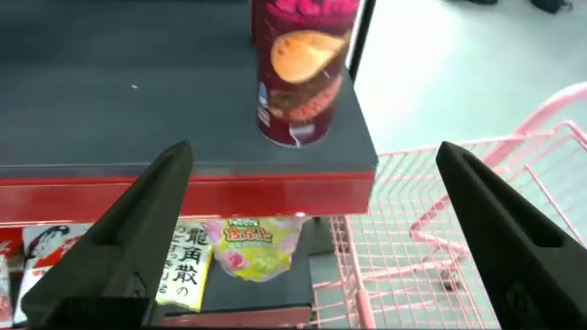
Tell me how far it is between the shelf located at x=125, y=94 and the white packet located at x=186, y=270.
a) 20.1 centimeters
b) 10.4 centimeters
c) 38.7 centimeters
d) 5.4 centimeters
c)

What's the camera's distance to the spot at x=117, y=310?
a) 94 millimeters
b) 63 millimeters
b)

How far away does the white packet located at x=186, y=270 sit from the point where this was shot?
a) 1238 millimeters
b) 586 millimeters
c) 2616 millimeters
b)

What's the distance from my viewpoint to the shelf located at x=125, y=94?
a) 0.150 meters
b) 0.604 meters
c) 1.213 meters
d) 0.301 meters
d)

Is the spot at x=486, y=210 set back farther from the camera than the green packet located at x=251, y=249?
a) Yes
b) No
b)

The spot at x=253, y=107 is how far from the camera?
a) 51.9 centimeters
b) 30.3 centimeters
b)

